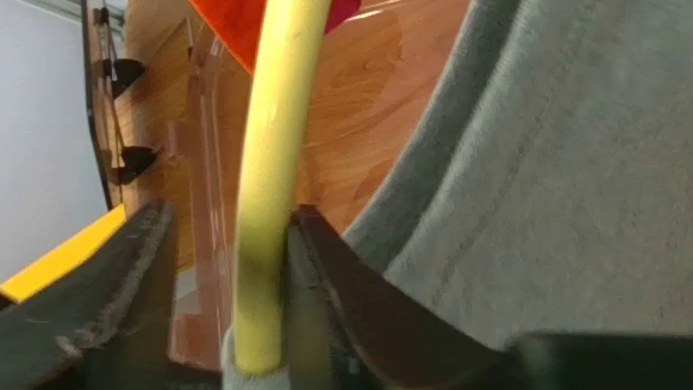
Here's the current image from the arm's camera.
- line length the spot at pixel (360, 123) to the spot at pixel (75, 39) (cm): 63
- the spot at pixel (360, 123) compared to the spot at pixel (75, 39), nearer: spot at pixel (360, 123)
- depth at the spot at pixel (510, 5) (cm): 15
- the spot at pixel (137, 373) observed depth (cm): 10
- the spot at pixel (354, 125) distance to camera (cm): 67
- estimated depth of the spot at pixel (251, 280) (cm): 14
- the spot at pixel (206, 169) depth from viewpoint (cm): 82
